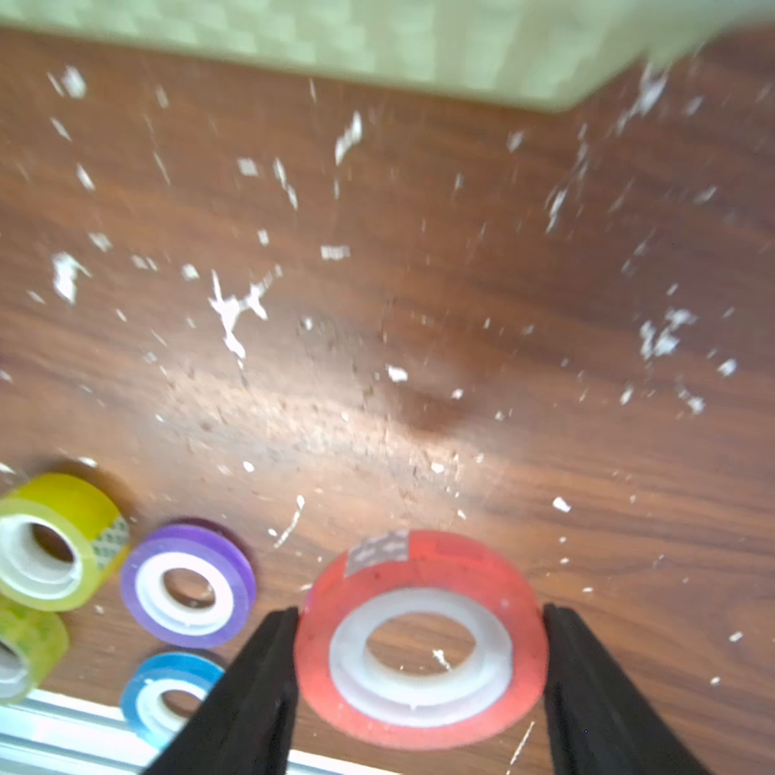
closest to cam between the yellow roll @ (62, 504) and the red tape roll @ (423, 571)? red tape roll
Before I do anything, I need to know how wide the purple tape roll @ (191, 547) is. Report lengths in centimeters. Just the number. 5.3
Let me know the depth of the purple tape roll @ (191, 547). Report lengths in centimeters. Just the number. 17.2
